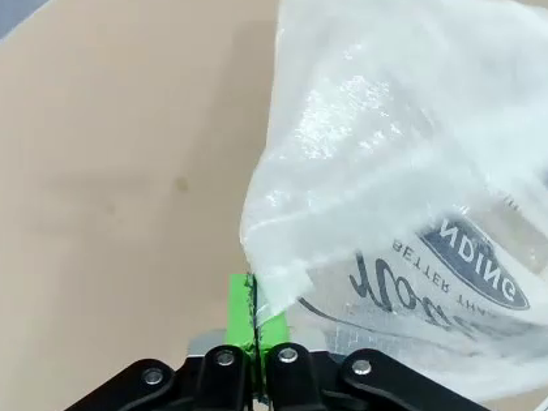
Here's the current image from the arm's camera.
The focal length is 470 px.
What's the range from the camera to the point at x=93, y=20?
A: 4.6 in B: 9.3 in C: 13.3 in D: 6.5 in
Answer: C
Say the depth of the point at x=16, y=219.
A: 13.7 in B: 28.9 in C: 6.5 in
Answer: A
what depth is the point at x=50, y=409 at
A: 26.7 in B: 14.3 in
Answer: B
